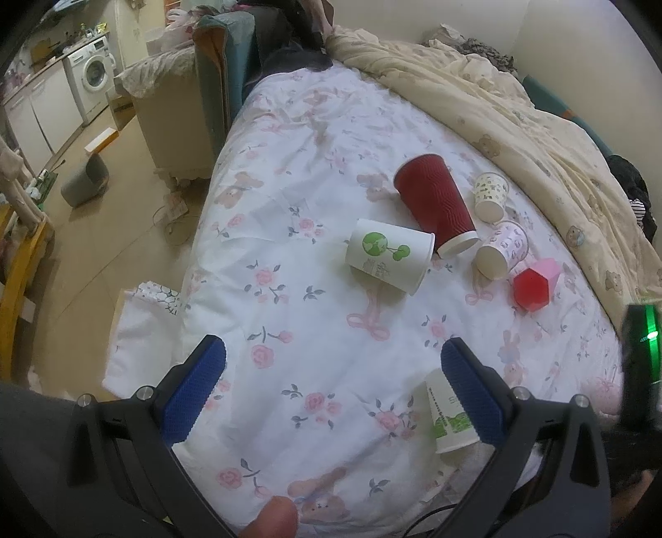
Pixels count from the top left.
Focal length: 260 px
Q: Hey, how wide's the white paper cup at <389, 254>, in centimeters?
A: 5.6 cm
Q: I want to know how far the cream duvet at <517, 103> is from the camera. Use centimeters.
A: 65.6 cm
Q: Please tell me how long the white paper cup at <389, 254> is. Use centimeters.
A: 8.2 cm
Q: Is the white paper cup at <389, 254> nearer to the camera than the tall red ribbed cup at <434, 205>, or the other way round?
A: the white paper cup
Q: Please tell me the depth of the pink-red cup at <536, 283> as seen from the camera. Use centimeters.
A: 27.5 cm
